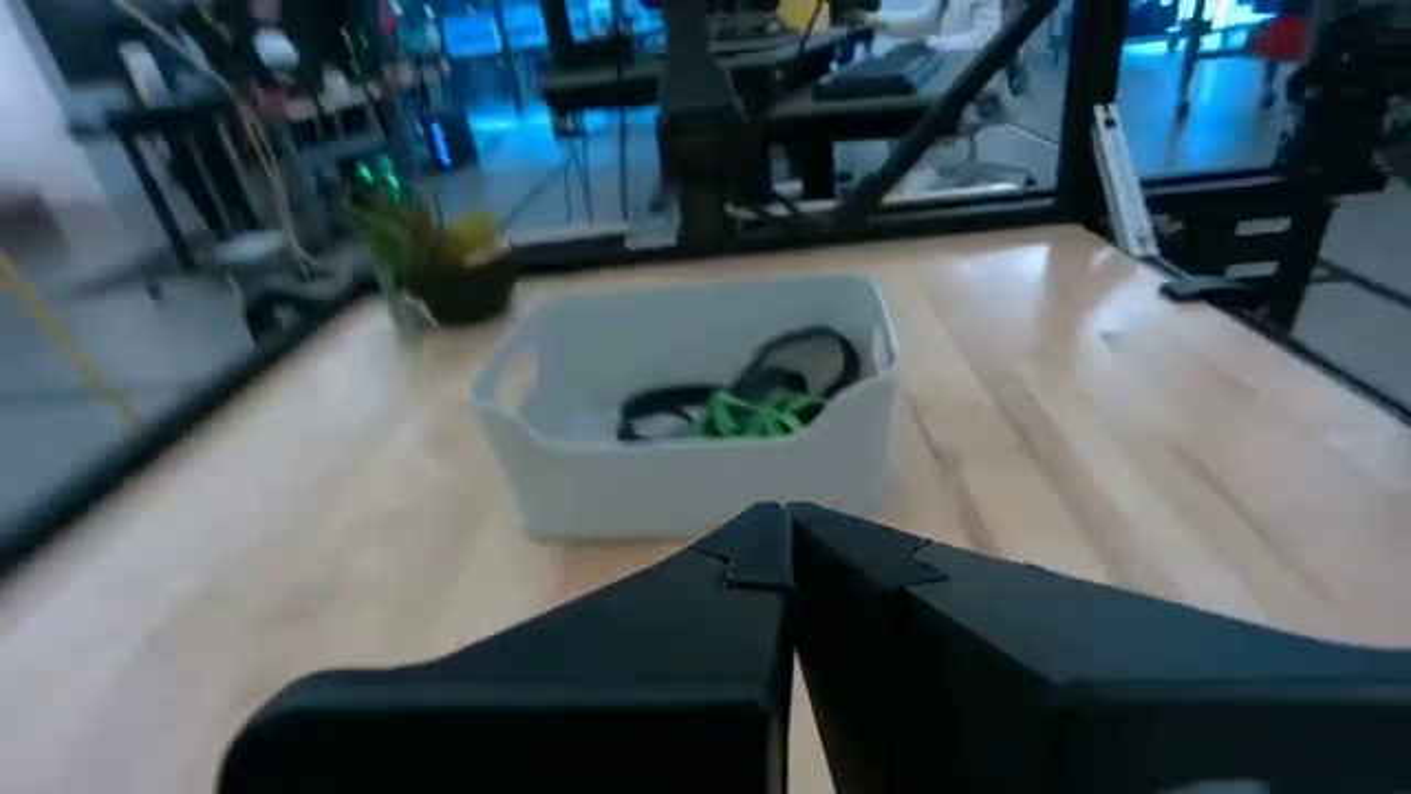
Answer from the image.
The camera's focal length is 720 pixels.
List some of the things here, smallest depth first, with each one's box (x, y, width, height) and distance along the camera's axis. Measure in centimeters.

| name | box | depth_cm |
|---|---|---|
| green cord | [697, 390, 125, 49] | 37.9 |
| white plastic bin | [472, 276, 428, 264] | 41.2 |
| potted plant | [348, 192, 168, 134] | 58.8 |
| black keyboard | [814, 42, 130, 59] | 110.8 |

